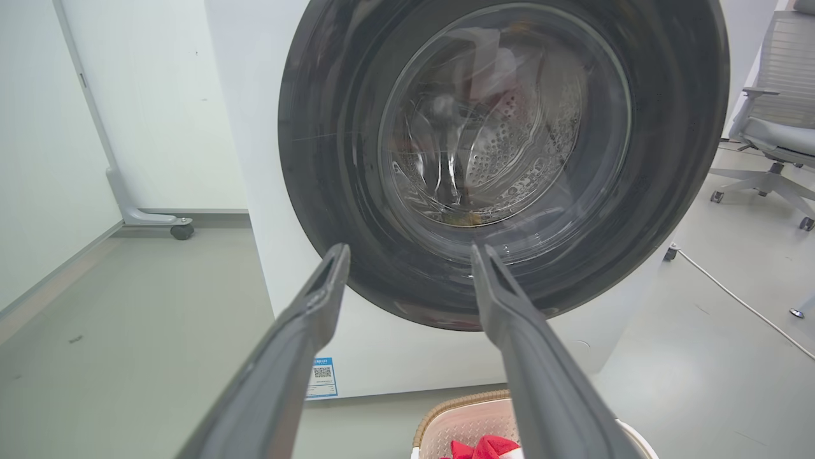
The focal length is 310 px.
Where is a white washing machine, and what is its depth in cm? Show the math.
Location: (451, 123)
Edges: (248, 199), (692, 199)
Span in pixels = 692 - 248 = 444 px
True span ≈ 53.2 cm
Distance from the camera = focal length * true span / span in pixels = 310 * 53.2 / 444 = 37.1 cm
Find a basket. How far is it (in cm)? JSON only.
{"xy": [471, 416], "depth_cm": 47.7}
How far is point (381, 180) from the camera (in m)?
0.370
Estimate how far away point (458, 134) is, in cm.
39.3
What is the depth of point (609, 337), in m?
0.586
